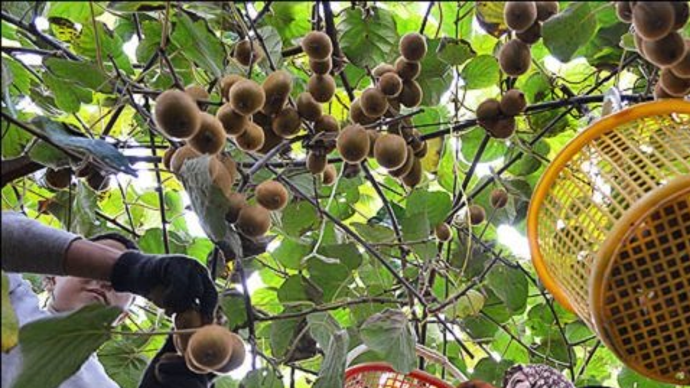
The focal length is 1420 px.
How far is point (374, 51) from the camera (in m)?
2.623
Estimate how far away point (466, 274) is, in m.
2.937
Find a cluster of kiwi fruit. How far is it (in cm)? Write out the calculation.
Pixel: (387, 107)
Edges: (380, 166), (407, 33)
Size in pixels = sqrt((407 - 380)^2 + (166 - 33)^2) = 136 px
True size: about 23.5 cm
Depth = focal length * true size / size in pixels = 1420 * 23.5 / 136 = 245.4 cm
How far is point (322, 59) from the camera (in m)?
2.420
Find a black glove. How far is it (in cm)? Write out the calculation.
Pixel: (166, 281)
Edges: (114, 266), (215, 296)
Size in pixels = sqrt((215 - 114)^2 + (296 - 266)^2) = 105 px
True size: about 15.8 cm
Depth = focal length * true size / size in pixels = 1420 * 15.8 / 105 = 213.7 cm
